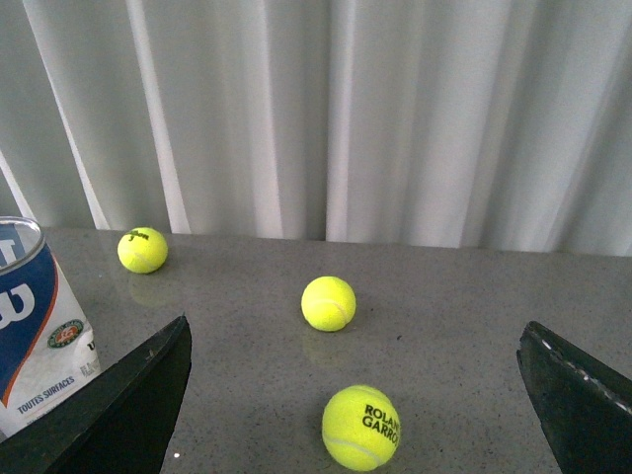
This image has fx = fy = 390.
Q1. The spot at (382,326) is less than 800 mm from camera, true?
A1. yep

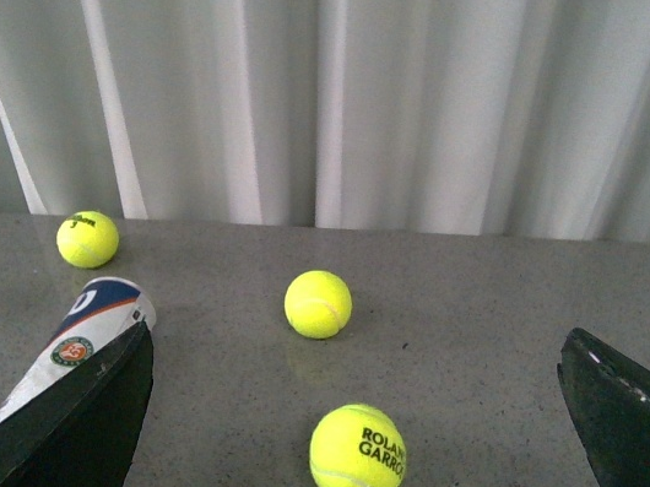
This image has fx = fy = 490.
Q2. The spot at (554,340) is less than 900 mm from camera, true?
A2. yep

